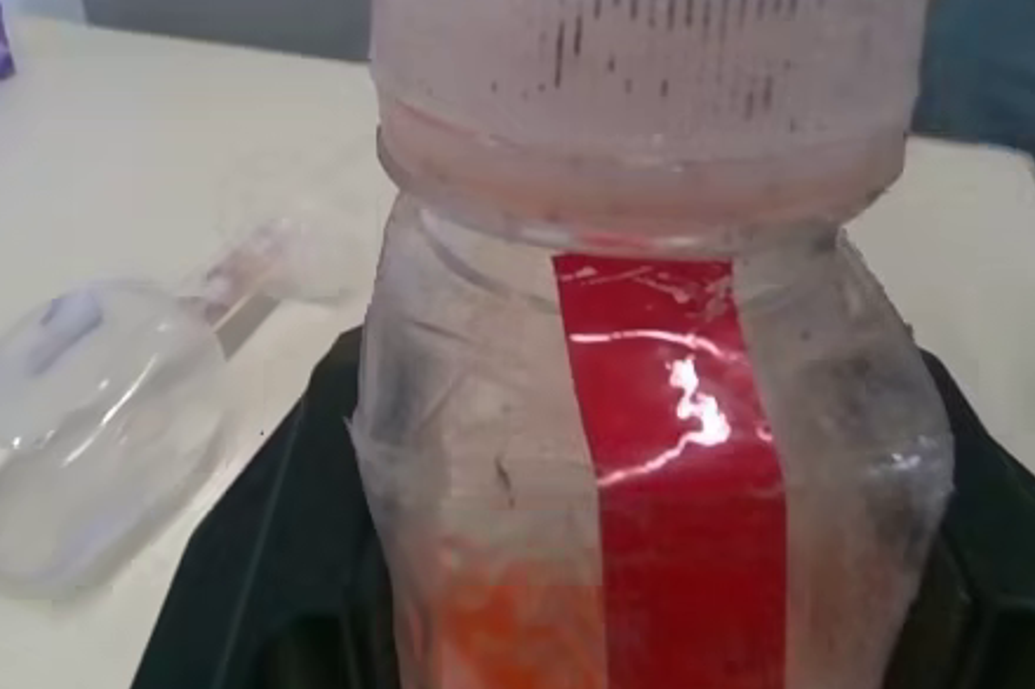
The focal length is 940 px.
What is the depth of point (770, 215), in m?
0.061
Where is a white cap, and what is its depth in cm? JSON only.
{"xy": [608, 71], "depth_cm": 5.6}
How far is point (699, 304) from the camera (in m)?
0.062
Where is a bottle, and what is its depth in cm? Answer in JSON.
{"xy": [655, 436], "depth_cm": 5.8}
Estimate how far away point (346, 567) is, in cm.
6.1
